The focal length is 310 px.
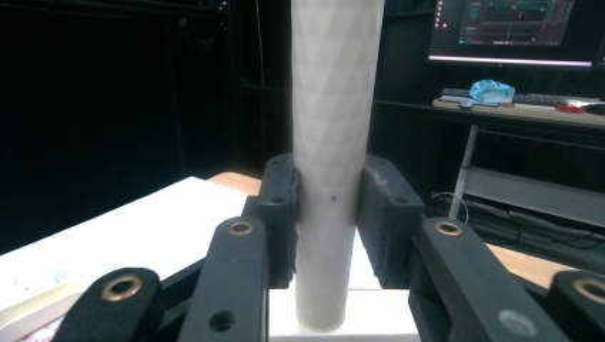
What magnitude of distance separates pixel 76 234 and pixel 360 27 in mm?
496

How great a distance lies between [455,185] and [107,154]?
158.0 centimetres

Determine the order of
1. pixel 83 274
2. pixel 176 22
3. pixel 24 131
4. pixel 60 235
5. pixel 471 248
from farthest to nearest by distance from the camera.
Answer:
pixel 176 22
pixel 24 131
pixel 60 235
pixel 83 274
pixel 471 248

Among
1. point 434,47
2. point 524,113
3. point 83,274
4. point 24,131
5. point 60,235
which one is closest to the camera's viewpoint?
point 83,274

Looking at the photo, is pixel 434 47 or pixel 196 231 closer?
pixel 196 231

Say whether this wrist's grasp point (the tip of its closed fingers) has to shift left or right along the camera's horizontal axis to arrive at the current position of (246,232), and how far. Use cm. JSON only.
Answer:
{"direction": "left", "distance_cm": 2.1}

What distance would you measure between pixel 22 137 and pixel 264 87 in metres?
0.86

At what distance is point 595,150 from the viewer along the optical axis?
130.8 centimetres

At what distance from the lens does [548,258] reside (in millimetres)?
1554

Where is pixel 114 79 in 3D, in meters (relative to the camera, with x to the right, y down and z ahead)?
(-0.667, -0.328, 1.099)

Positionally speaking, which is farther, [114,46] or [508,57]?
[508,57]

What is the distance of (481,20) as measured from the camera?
1.31 m

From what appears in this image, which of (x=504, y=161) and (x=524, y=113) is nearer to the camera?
(x=524, y=113)

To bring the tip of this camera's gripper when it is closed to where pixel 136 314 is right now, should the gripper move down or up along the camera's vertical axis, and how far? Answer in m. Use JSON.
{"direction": "down", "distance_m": 0.018}

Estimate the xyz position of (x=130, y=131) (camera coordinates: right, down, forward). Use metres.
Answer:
(-0.664, -0.151, 1.197)

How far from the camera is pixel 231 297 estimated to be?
5.2cm

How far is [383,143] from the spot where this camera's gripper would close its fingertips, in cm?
182.2

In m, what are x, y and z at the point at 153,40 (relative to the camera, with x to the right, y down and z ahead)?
(-0.577, -0.506, 1.197)

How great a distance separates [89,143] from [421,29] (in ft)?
5.04

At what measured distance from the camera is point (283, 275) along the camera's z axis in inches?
3.20

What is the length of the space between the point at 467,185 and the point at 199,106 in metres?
1.40

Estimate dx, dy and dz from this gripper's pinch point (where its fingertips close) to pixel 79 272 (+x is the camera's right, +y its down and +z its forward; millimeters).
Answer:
(-264, 111, 240)

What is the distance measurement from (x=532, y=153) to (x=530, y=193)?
0.657ft

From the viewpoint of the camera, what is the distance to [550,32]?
4.017ft

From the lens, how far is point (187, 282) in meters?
0.07

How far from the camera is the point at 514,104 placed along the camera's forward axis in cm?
112.5

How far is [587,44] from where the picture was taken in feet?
3.89
